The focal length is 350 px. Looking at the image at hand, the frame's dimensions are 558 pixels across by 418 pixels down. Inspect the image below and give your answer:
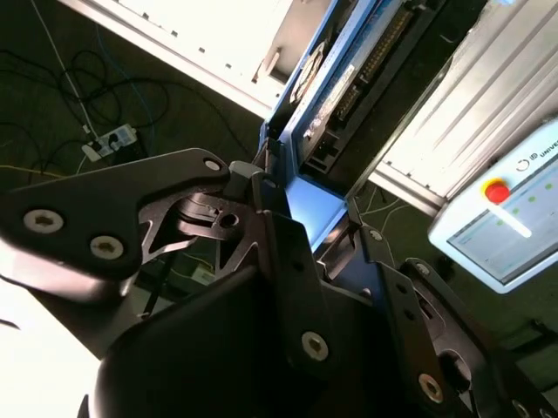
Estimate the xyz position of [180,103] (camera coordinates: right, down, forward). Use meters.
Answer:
(-0.374, -0.401, 1.322)

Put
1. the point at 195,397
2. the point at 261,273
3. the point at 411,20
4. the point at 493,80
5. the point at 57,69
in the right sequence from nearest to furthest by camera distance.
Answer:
the point at 195,397 < the point at 261,273 < the point at 411,20 < the point at 493,80 < the point at 57,69

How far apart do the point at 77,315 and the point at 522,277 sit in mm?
713

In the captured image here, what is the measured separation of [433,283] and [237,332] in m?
0.078

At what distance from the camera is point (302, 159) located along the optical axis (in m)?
0.132

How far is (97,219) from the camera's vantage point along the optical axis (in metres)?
0.072

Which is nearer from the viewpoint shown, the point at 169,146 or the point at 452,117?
the point at 452,117

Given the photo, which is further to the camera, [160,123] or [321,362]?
[160,123]

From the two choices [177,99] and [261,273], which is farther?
[177,99]

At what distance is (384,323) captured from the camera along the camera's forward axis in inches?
3.40

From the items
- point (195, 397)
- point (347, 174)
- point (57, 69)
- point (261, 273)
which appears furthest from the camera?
point (57, 69)

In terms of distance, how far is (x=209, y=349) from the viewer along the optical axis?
0.063 metres

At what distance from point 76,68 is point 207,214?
57.50 inches

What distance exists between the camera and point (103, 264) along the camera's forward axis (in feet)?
0.211

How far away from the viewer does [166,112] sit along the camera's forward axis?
1.341m

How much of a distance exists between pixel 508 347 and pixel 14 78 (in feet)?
8.954

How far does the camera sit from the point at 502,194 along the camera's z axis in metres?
0.493

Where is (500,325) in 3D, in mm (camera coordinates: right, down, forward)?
(1219, 645, 1861)

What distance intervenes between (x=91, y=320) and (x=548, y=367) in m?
2.638

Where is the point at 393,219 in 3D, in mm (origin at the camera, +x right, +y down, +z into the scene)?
(532, 54, 1577)

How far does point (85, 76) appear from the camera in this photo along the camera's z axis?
1278mm

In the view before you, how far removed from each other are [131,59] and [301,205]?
1.353m

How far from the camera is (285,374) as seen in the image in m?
0.061
